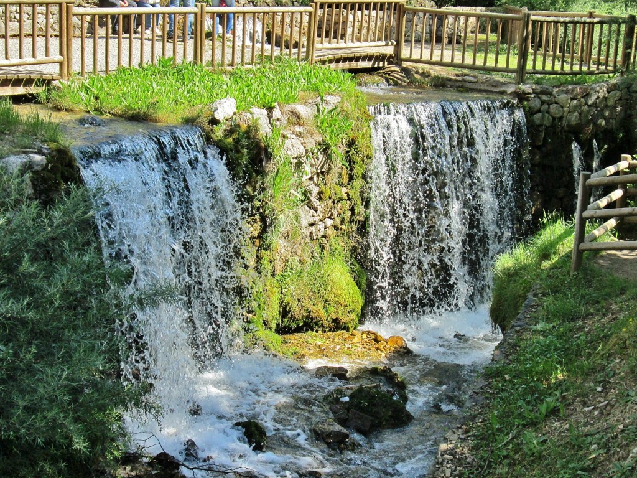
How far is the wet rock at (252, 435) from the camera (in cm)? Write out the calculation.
Opposite edges: (240, 421), (263, 450)
Physical span: about 34.1 cm
Span in the image = sqrt((263 - 240)^2 + (450 - 421)^2) = 37 px
Focal length: about 790 px
Depth = focal length * physical span / span in the image = 790 * 34.1 / 37 = 728.1 cm
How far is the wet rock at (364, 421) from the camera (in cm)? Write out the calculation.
Opposite edges: (347, 417), (376, 428)
Physical span: about 30.0 cm
Span in the image = sqrt((376 - 347)^2 + (428 - 417)^2) = 31 px
Depth = focal length * physical span / span in the image = 790 * 30.0 / 31 = 764.5 cm
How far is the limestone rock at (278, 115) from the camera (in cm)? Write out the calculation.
Opposite edges: (274, 104), (285, 125)
Physical span: about 28.6 cm
Span in the image = sqrt((285 - 274)^2 + (125 - 104)^2) = 24 px
Depth = focal length * physical span / span in the image = 790 * 28.6 / 24 = 941.4 cm
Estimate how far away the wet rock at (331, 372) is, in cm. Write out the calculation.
Opposite edges: (315, 371), (347, 373)
Physical span: about 35.9 cm
Span in the image = sqrt((347 - 315)^2 + (373 - 371)^2) = 32 px
Depth = focal length * physical span / span in the image = 790 * 35.9 / 32 = 886.3 cm
